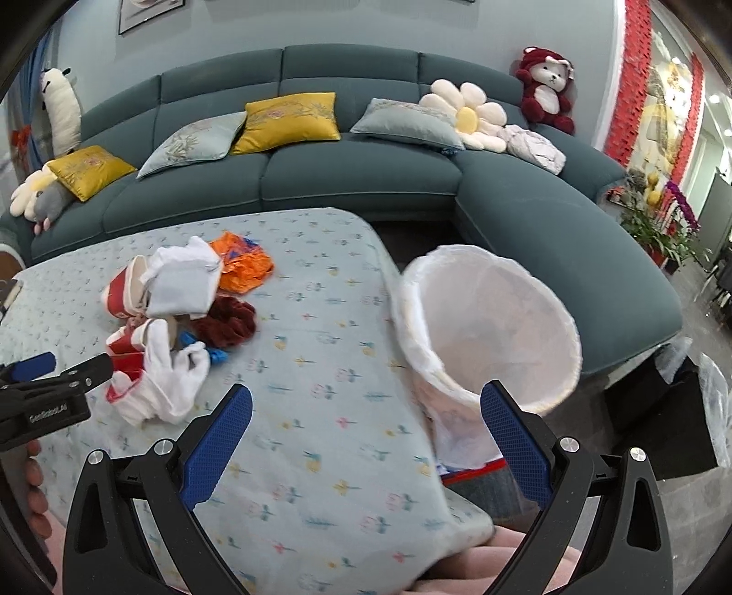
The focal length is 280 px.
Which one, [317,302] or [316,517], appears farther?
[317,302]

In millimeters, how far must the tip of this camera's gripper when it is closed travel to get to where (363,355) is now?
172

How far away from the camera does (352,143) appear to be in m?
0.925

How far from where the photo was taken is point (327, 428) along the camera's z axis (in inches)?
9.59

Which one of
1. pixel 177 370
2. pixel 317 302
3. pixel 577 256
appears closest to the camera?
pixel 177 370

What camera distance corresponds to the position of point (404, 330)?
0.295 m

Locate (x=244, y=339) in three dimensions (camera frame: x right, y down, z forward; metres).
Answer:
(-0.141, 0.036, 0.304)

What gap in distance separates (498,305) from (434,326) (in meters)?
0.114

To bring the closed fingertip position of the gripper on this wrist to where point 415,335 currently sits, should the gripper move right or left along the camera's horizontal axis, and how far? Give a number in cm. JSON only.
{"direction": "right", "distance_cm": 4.7}

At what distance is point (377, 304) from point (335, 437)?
173 mm

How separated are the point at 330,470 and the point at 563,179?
5.233ft

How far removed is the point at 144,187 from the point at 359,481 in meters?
1.165

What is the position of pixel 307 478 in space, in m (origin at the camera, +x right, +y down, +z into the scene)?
(-0.052, 0.147, 0.208)

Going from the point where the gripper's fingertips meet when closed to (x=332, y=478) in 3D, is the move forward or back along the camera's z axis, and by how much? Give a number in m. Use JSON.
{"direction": "forward", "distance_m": 0.082}

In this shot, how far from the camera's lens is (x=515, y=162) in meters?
1.032

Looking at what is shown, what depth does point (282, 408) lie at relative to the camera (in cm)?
25.2

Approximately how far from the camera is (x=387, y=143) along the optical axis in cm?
94.8

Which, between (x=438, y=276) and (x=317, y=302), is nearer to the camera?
(x=317, y=302)

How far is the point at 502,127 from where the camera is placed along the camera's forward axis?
118.3cm

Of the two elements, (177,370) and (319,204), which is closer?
(177,370)

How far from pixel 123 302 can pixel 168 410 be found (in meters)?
0.176

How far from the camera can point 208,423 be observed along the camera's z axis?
0.078 metres

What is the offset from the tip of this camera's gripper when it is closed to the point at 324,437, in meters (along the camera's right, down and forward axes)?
(-0.040, 0.081, 0.108)

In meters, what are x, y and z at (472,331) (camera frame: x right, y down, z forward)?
(0.186, 0.041, 0.478)

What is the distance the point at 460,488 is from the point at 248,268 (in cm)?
66.3

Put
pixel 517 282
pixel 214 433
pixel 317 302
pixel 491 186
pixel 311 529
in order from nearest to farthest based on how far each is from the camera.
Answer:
pixel 214 433 < pixel 311 529 < pixel 317 302 < pixel 517 282 < pixel 491 186

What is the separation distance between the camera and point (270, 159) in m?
0.892
